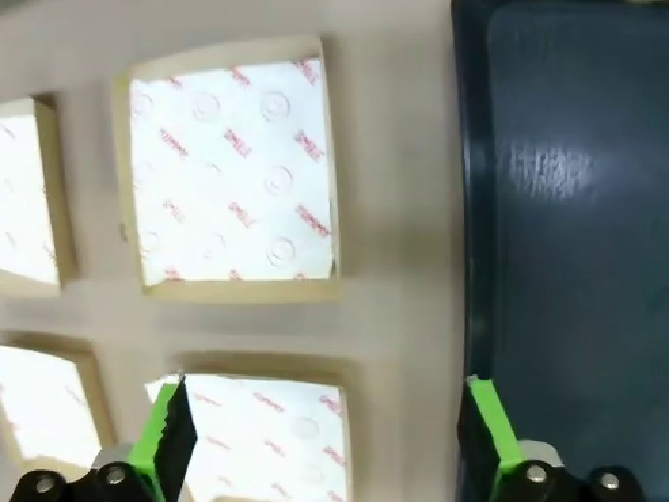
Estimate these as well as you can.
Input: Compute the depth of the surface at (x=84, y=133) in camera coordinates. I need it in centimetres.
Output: 30.6 cm.
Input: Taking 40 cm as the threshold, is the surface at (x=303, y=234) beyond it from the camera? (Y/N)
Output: N.
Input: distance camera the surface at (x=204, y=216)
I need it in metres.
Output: 0.301 m.
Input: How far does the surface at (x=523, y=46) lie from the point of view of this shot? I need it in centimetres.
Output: 23.8 cm.
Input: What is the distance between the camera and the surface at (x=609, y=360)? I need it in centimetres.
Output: 26.7 cm.
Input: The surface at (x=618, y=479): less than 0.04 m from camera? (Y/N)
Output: N.
